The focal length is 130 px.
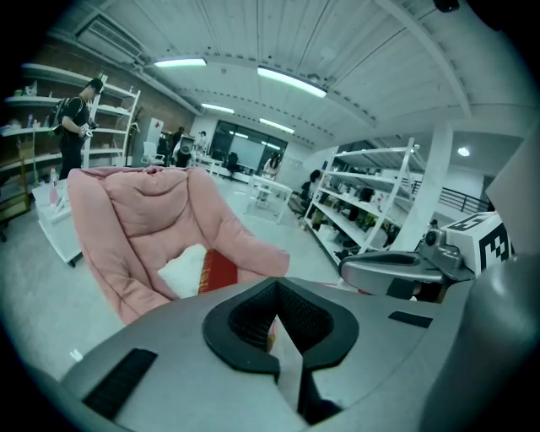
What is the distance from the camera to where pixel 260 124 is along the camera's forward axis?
4753mm

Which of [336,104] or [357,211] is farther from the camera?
[357,211]

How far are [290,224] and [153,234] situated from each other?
253.0cm

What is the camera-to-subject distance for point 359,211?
301.4cm

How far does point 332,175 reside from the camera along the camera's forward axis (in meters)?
2.62

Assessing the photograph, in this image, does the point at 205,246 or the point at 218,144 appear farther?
the point at 218,144

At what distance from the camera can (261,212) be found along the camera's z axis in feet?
9.42

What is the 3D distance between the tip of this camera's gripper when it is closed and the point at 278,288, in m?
0.01

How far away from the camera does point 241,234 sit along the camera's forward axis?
641 millimetres

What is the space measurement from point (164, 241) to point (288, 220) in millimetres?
2677

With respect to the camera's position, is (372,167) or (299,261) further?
(372,167)

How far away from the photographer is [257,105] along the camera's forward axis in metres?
3.32

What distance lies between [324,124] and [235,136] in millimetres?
3614

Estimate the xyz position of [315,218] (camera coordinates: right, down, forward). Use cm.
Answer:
(96.1, 6.7, 268.3)

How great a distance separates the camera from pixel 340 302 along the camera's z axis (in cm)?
5.8

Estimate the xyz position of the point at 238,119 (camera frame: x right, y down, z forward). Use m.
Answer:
(-1.415, -4.072, 4.589)

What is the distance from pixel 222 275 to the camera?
45.6cm

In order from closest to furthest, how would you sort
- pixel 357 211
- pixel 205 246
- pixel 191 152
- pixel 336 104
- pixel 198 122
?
pixel 205 246 → pixel 336 104 → pixel 191 152 → pixel 357 211 → pixel 198 122

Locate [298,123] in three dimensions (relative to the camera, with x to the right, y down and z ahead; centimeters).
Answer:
(90.0, -310.6, 374.1)

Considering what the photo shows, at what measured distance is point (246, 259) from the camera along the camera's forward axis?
0.60 meters

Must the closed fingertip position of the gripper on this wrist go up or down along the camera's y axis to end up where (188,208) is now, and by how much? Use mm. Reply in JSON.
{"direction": "up", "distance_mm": 83}

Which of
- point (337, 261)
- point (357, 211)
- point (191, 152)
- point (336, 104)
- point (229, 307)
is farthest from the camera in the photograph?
point (357, 211)

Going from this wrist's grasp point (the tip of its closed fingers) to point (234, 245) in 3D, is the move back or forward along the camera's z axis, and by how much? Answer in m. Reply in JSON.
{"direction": "forward", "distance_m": 0.497}

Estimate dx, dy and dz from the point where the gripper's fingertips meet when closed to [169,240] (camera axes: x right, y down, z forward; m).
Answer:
(-0.410, 0.048, 0.308)

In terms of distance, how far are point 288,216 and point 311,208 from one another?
60.2 centimetres

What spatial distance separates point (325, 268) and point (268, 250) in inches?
55.64

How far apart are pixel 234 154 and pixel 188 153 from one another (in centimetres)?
273.3
